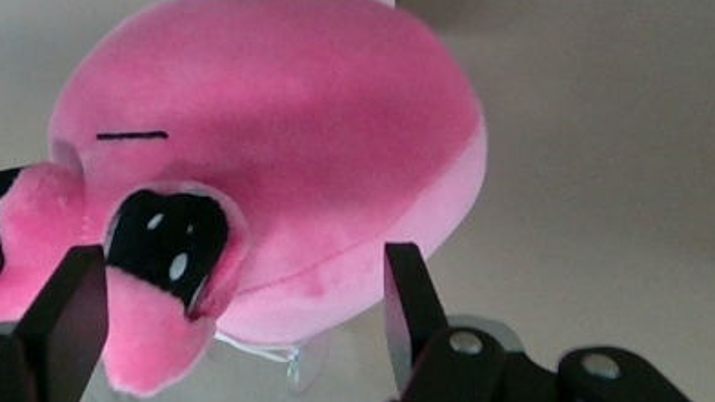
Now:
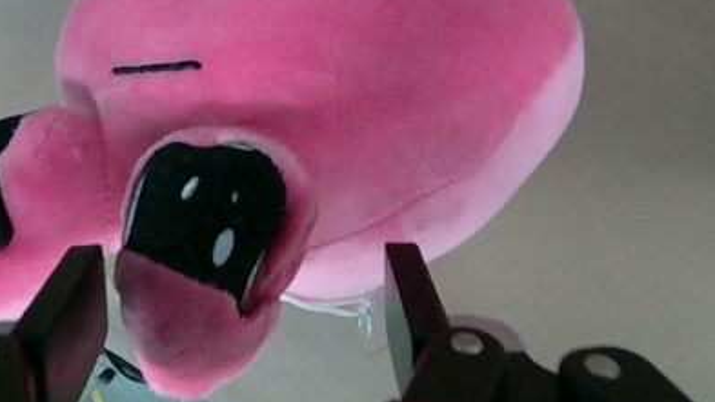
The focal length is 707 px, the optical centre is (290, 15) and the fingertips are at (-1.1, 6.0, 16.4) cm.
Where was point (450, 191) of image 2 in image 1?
[360, 251]
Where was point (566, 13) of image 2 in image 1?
[469, 110]
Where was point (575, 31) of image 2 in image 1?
[477, 125]
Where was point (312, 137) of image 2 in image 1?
[250, 195]
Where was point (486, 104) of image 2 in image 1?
[393, 181]
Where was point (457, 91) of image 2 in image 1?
[369, 168]
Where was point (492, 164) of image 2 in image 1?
[396, 231]
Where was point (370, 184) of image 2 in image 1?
[295, 239]
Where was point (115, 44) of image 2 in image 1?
[100, 115]
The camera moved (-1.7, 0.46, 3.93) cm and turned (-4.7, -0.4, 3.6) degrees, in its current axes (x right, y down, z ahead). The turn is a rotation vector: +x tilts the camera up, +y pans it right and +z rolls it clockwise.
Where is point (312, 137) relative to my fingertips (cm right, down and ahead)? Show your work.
Same point in image 1: (250, 195)
Lens distortion: small
With the camera's turn undone = (250, 195) rotated by (4.7, 0.4, -3.6) degrees = (265, 136)
Shift in x = 265 − 312 = -47 px
Pixels from centre = 265 − 290 = -25 px
Depth = (focal length × move right − pixels from centre × move ahead) ÷ shift = (707 × (-1.7) − (-25) × 3.93) ÷ (-47) = (-1201.9 − (-98.25)) ÷ (-47) = -1103.65 ÷ (-47) = 23.5 cm
Right of the camera = (x − centre x) × depth ÷ focal length = (312 − 290) × 23.5 ÷ 707 = 0.7 cm
Down from the camera = (y − centre y) × depth ÷ focal length = (137 − 15) × 23.5 ÷ 707 = 4.1 cm
Offset = (right, down, depth) − fingertips = (0.7, 4.1, 23.5) − (-1.1, 6.0, 16.4) = (1.8, -1.9, 7.1) cm
Between the fingers? no
